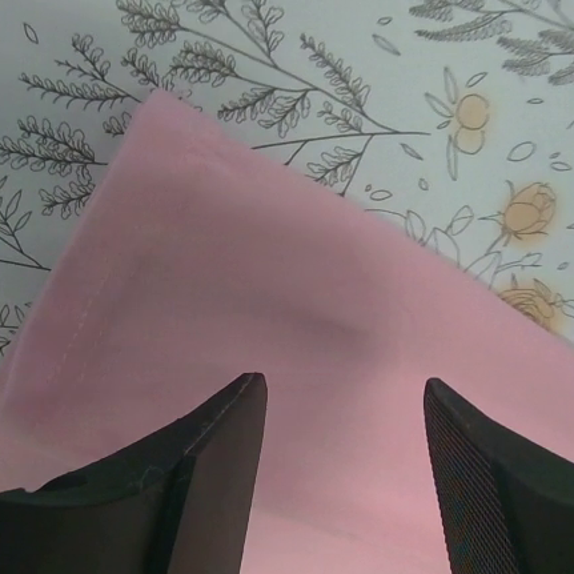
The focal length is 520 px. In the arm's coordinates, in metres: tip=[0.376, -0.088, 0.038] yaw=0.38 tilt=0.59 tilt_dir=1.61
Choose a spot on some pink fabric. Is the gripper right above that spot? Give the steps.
Pink fabric: at (212, 267)
Spot straight below the gripper: (322, 351)
Gap right in the image ≈ -0.034 m
Gap up in the image ≈ 0.030 m
Image right, in the arm's axes = (cos(yaw), sin(yaw)) = (cos(0.38), sin(0.38)) = (0.929, 0.371)
Image up, in the arm's axes = (-sin(yaw), cos(yaw)) = (-0.371, 0.929)
Move = gap right · image right + gap up · image up = -0.034 · (0.929, 0.371) + 0.030 · (-0.371, 0.929) = (-0.043, 0.015) m
New position = tip + move = (0.376, -0.088) + (-0.043, 0.015) = (0.333, -0.073) m
Length of the move = √((-0.043)² + 0.015²) = 0.046 m
Lined up (within 0.02 m)? 0.046 ≥ 0.02, so no
